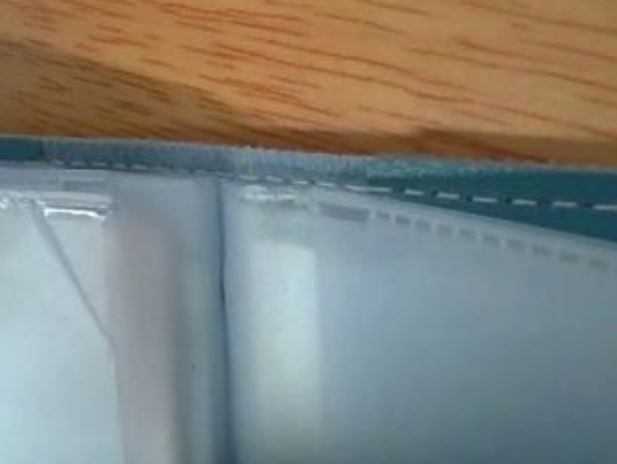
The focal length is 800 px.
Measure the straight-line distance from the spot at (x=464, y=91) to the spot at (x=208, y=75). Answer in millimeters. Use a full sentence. distance from the spot at (x=464, y=91) to the spot at (x=208, y=75) is roughly 27mm
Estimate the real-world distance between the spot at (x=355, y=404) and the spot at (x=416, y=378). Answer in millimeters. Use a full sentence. The vector from the spot at (x=355, y=404) to the spot at (x=416, y=378) has a length of 7mm.
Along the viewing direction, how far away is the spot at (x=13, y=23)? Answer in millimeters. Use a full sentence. The spot at (x=13, y=23) sits 97mm from the camera.
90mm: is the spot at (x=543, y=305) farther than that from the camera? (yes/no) no
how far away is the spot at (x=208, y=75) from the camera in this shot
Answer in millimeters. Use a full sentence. Seen from the camera, the spot at (x=208, y=75) lies at a depth of 84mm.
